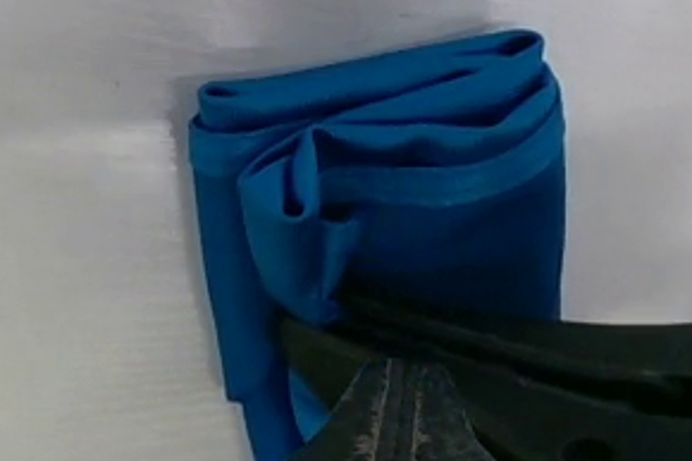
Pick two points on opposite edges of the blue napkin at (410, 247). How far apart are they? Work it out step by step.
Physical span ≈ 7.6 cm
Opposite edges: (209, 282), (562, 221)
Apparent span = sqrt((562 - 209)^2 + (282 - 221)^2) = 358 px
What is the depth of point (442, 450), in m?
0.103
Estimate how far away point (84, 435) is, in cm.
20.5
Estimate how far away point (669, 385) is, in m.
0.154
